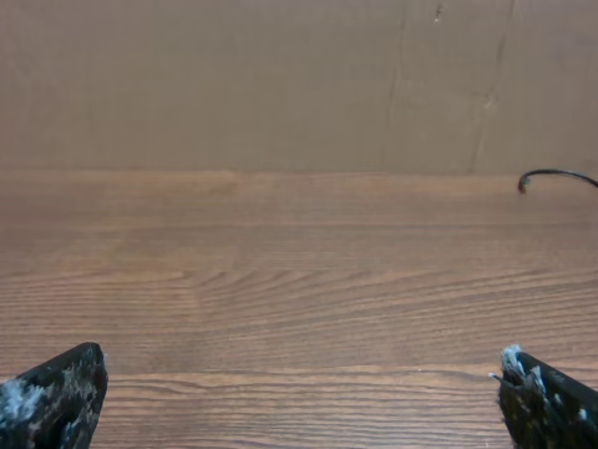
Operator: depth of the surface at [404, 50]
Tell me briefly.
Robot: Around 544 mm.
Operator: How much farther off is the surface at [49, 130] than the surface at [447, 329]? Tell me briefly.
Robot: Roughly 242 mm farther from the camera.
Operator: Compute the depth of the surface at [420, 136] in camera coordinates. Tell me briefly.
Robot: Around 605 mm.
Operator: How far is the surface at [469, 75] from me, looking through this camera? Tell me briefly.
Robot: Approximately 563 mm.
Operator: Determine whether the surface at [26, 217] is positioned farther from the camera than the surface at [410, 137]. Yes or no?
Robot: No.
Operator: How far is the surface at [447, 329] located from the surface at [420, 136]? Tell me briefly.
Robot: Close to 353 mm.
